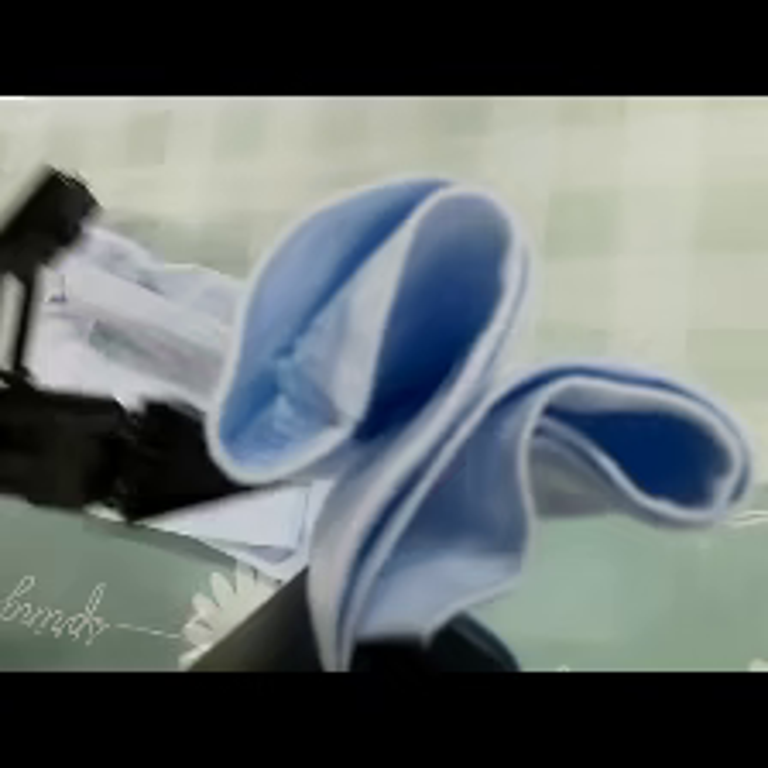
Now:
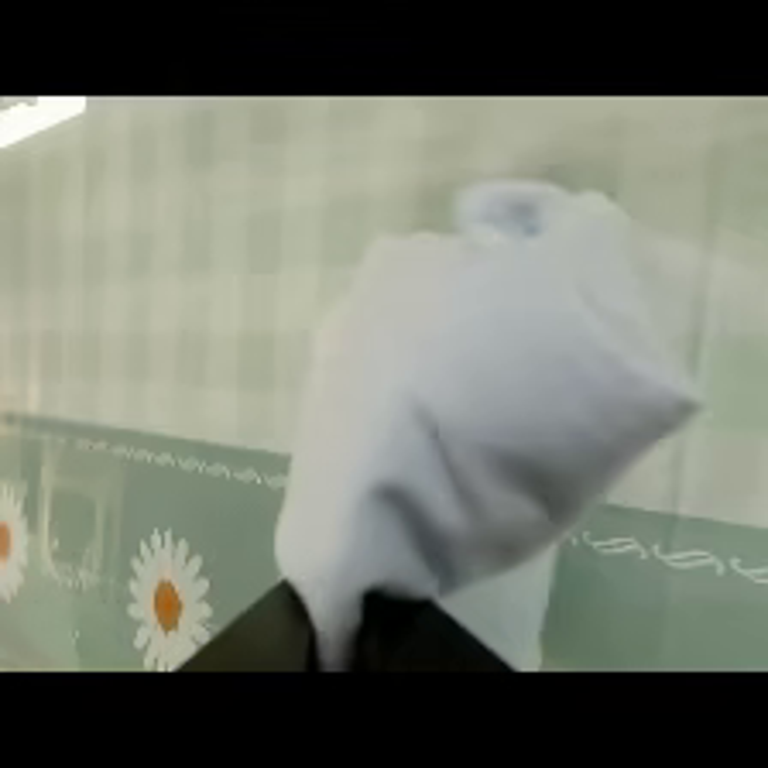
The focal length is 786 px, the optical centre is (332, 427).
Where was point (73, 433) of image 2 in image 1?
out of view
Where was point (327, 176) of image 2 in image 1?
[134, 174]
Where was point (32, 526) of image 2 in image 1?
out of view
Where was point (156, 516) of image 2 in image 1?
out of view
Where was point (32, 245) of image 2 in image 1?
out of view
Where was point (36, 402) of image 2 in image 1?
out of view
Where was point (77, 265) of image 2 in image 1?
out of view
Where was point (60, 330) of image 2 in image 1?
out of view
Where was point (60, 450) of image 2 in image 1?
out of view
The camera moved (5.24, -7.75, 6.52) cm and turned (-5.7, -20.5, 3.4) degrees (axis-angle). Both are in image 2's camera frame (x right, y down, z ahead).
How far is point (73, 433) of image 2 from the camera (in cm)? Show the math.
In image 1: out of view, so can't triangulate
Depth ≈ 73.6 cm
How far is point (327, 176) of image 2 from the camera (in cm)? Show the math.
In image 1: (134, 174)
Lens distortion: small
Corrected for the turn = (134, 174) rotated by (5.7, 20.5, -3.4) degrees = (401, 97)
Shift in y = 97 − 176 = -79 px
Pixels from centre = 97 − 427 = -330 px
Depth = (focal length × move down − pixels from centre × move ahead) / shift = (786 × (-7.75) − (-330) × 6.52) / (-79) = (-6091.5 − (-2151.6)) / (-79) = -3939.9 / (-79) = 49.9 cm
